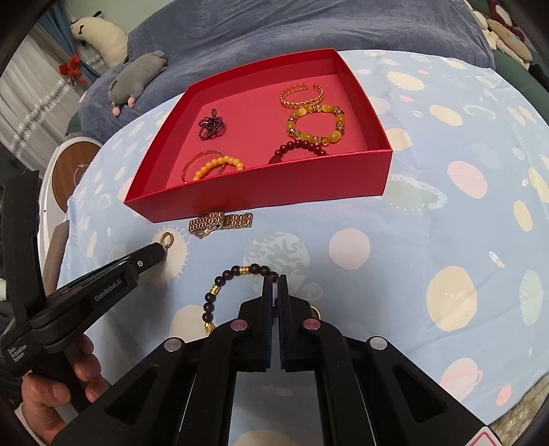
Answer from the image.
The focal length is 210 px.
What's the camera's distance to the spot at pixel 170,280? 17.9 centimetres
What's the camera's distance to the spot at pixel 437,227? 12.9 centimetres
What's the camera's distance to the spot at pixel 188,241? 19.2 centimetres
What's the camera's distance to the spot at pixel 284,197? 16.5 centimetres
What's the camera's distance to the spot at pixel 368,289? 12.9 centimetres
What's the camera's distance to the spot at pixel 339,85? 23.8 centimetres
